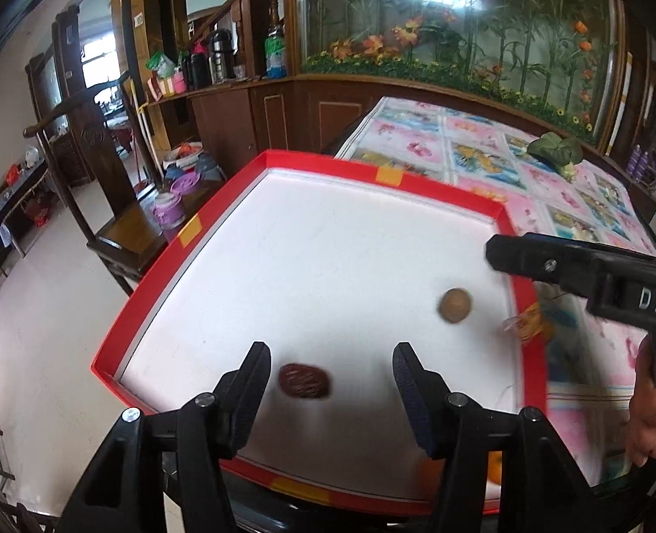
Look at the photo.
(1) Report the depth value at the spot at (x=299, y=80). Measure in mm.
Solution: 1167 millimetres
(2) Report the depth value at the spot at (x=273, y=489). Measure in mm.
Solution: 80 millimetres
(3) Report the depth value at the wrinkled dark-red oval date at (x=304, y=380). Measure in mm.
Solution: 124 millimetres
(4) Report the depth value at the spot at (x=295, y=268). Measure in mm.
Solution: 192 millimetres
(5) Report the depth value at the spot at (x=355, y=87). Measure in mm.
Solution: 1126 millimetres
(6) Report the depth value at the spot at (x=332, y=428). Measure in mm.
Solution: 121 millimetres
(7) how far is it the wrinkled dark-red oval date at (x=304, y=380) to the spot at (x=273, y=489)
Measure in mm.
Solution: 57 millimetres
